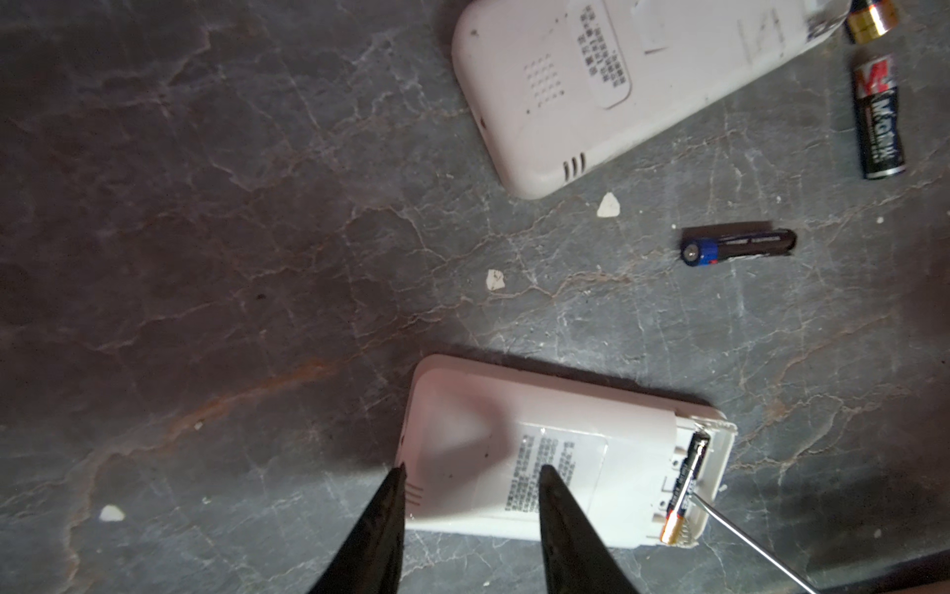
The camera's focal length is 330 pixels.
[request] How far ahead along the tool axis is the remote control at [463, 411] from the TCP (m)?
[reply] Around 0.017 meters to go.
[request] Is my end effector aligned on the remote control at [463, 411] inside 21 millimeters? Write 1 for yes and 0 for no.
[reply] 1
